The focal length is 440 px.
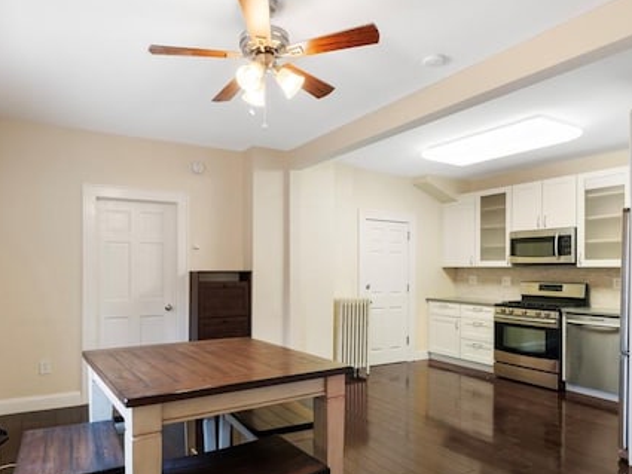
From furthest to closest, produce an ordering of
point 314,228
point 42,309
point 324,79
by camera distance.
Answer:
point 314,228 > point 42,309 > point 324,79

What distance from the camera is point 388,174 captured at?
6056 millimetres

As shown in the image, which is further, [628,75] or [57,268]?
[57,268]

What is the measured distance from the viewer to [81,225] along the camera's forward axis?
12.9 feet

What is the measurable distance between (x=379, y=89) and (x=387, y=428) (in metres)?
2.60

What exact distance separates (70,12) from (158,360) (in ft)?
5.88

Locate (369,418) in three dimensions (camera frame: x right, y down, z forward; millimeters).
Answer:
(438, 1547, 3806)

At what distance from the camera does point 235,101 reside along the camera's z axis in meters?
3.40

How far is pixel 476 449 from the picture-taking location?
325cm

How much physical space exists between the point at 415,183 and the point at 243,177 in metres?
2.57

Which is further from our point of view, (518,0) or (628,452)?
(628,452)

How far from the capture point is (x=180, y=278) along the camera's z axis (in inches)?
174

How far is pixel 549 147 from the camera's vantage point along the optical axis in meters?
4.76

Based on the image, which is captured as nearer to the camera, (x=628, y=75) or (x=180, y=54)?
(x=180, y=54)

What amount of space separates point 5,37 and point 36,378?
9.26 ft

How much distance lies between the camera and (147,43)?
8.07 ft

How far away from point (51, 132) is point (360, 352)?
13.3 feet

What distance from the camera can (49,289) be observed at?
375 cm

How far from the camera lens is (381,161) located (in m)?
5.36

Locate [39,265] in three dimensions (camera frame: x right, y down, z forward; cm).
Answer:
(-249, 25, 371)

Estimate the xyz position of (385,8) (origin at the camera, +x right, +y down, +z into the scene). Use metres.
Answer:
(0.33, -1.13, 2.24)

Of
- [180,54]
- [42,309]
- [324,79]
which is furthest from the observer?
[42,309]

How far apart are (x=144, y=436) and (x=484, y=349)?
4977 millimetres
